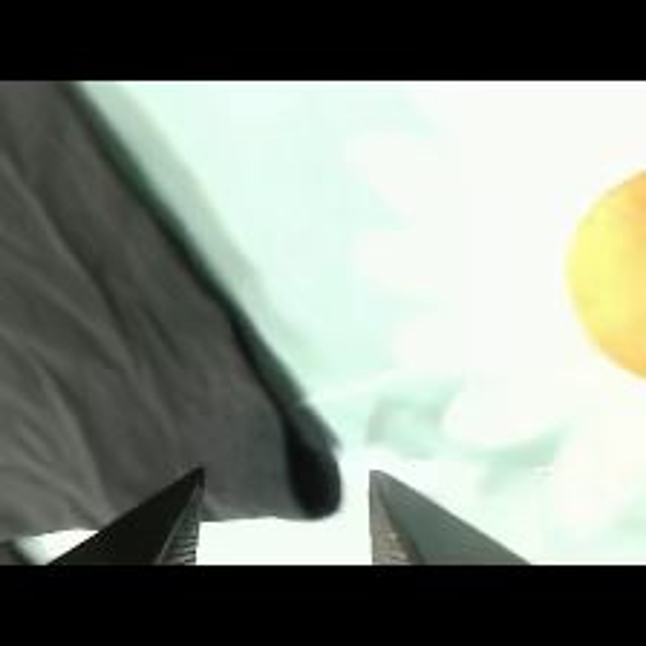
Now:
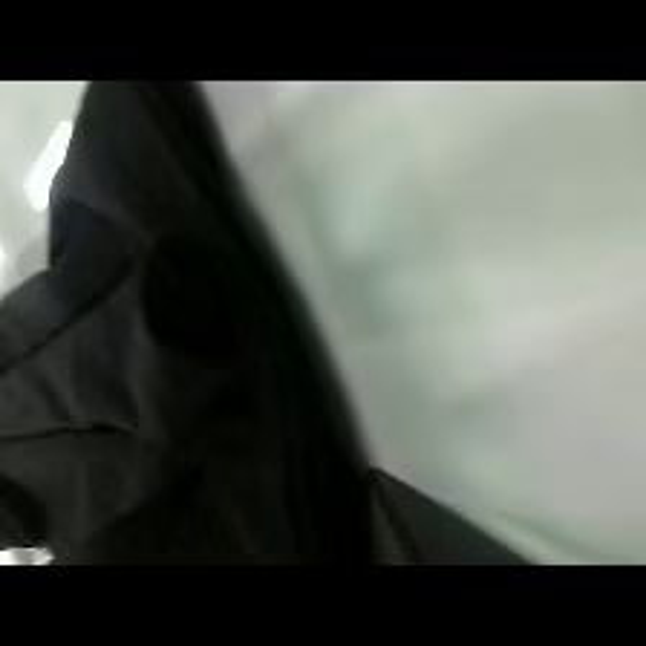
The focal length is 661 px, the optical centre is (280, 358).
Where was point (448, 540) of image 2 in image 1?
on the gripper
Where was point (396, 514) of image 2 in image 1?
on the gripper
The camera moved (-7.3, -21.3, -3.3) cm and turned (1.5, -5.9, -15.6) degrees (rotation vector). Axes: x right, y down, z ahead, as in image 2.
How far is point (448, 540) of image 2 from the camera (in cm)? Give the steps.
Same point in image 1: it moves with the camera, so can't triangulate
Estimated depth ~ 14.2 cm
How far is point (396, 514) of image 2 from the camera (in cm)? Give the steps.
Same point in image 1: it moves with the camera, so can't triangulate
Estimated depth ~ 16.6 cm
